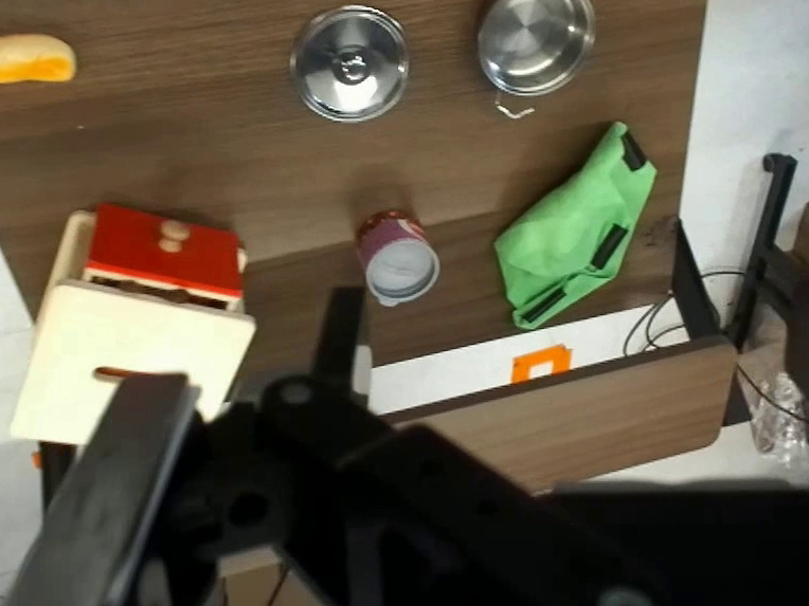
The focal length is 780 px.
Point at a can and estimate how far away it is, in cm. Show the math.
Position in the image: (400, 257)
Edge pixels: (378, 213), (413, 299)
Size in the image = sqrt((413 - 378)^2 + (299 - 213)^2) = 93 px
Physical size ≈ 8.7 cm
Distance from the camera = focal length * physical size / size in the image = 780 * 8.7 / 93 = 73.0 cm
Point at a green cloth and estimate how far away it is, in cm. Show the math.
Position in the image: (578, 228)
Edge pixels: (509, 302), (651, 163)
Size in the image = sqrt((651 - 509)^2 + (302 - 163)^2) = 199 px
Physical size ≈ 20.4 cm
Distance from the camera = focal length * physical size / size in the image = 780 * 20.4 / 199 = 80.0 cm
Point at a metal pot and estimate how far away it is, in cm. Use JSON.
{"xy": [537, 37], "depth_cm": 66.4}
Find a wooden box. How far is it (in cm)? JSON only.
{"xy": [133, 349], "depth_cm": 61.1}
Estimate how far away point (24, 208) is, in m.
0.645
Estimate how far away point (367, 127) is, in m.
0.681
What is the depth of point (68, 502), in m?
0.088
